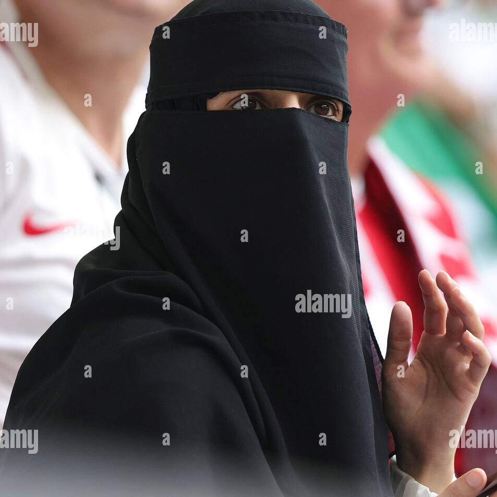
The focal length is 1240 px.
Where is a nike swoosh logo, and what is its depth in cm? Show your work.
Location: (42, 228)
Edges: (22, 227), (73, 224)
Size in the image = √((73 - 22)² + (227 - 224)²) = 51 px
Actual size ≈ 6.1 cm
Distance = focal length · actual size / size in the image = 1240 · 6.1 / 51 = 148.3 cm
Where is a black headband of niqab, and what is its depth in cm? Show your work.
Location: (249, 46)
Edges: (150, 49), (346, 44)
Size in the image = √((346 - 150)² + (49 - 44)²) = 196 px
Actual size ≈ 16.7 cm
Distance = focal length · actual size / size in the image = 1240 · 16.7 / 196 = 105.7 cm
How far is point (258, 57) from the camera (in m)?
1.033
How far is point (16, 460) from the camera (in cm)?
100.6
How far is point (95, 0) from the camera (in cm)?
159.2
